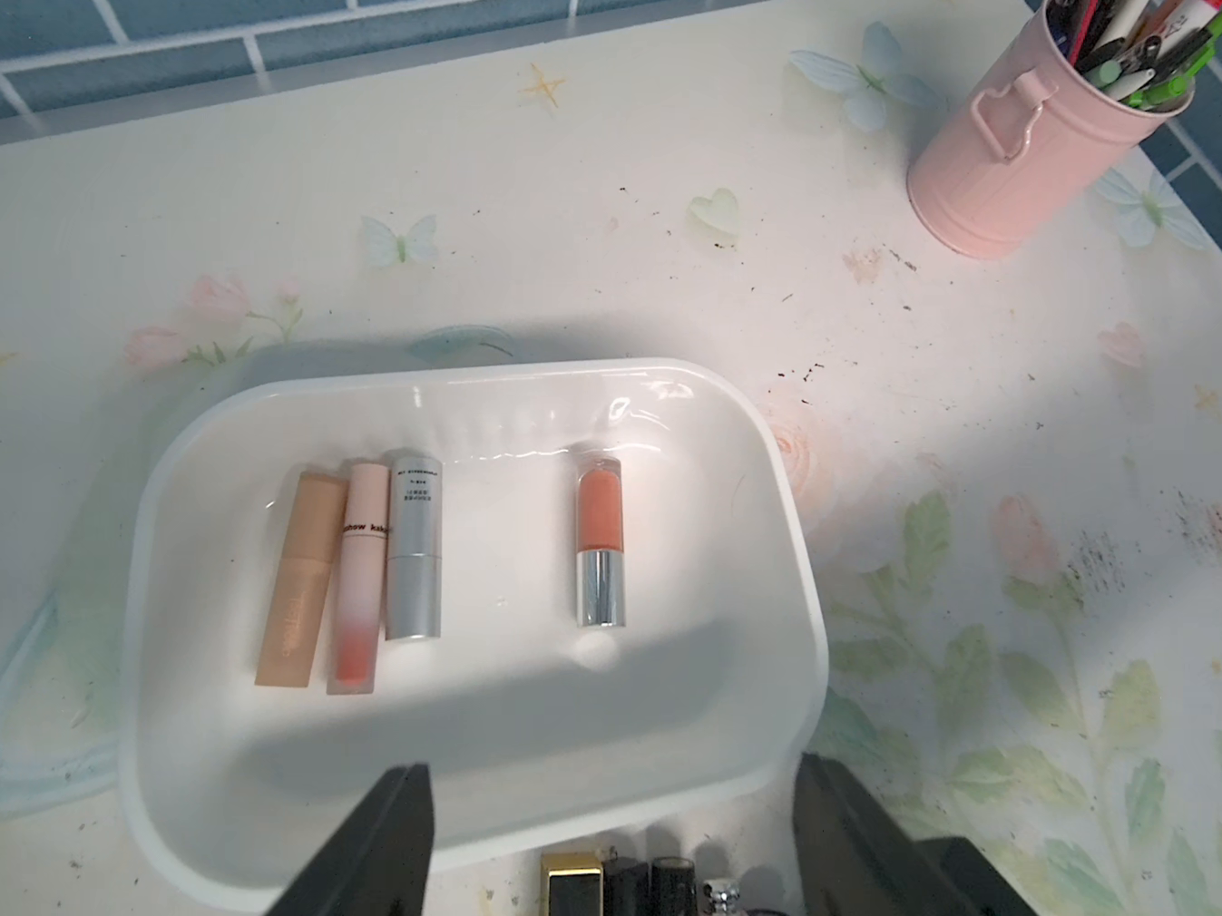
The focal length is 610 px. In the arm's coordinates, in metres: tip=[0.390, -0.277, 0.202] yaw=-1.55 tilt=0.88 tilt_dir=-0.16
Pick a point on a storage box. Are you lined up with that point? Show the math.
Storage box: at (793, 540)
Spot straight below the gripper: (520, 722)
Offset right in the image ≈ 0.105 m
Offset up in the image ≈ 0.065 m
Image right, in the arm's axes = (cos(yaw), sin(yaw)) = (cos(-1.55), sin(-1.55)) = (0.021, -1.000)
Image up, in the arm's axes = (-sin(yaw), cos(yaw)) = (1.000, 0.021)
Move = offset right × image right + offset up × image up = 0.105 × (0.021, -1.000) + 0.065 × (1.000, 0.021) = (0.067, -0.104) m
New position = tip + move = (0.390, -0.277) + (0.067, -0.104) = (0.457, -0.381) m
Distance to move = √(0.067² + (-0.104)²) = 0.124 m
Lined up (within 0.02 m)? 0.124 ≥ 0.02, so no
